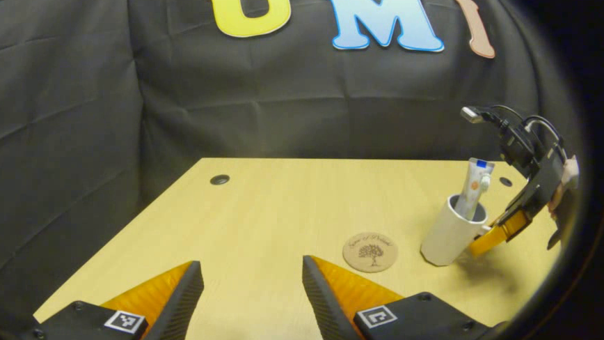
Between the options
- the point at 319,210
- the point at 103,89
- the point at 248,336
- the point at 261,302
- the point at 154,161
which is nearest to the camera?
the point at 248,336

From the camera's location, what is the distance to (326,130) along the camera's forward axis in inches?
29.45

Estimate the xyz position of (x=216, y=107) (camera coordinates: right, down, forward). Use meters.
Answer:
(-0.309, -0.268, 0.756)

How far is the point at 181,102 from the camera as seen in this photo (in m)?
0.76

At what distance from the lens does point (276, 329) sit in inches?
7.86

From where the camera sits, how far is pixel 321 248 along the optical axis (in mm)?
338

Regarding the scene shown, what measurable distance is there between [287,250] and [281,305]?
111mm

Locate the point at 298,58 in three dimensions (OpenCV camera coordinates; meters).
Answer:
(0.007, -0.418, 0.663)

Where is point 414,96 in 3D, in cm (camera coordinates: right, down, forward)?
(38.8, -26.5, 63.9)

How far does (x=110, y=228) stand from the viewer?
692mm

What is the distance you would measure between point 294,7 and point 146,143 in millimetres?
935

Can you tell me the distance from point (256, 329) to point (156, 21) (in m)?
1.19

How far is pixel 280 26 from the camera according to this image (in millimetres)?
615

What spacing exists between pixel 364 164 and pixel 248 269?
45.4 cm

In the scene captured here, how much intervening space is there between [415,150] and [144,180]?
3.952ft

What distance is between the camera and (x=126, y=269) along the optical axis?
268 millimetres

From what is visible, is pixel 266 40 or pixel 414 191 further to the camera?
pixel 266 40

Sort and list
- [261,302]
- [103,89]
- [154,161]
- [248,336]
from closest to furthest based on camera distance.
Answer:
[248,336]
[261,302]
[103,89]
[154,161]

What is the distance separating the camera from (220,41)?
646mm

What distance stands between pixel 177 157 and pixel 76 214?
0.54 metres

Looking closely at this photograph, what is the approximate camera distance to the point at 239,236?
364 mm

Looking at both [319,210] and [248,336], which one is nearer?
[248,336]

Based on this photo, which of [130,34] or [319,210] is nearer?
[319,210]
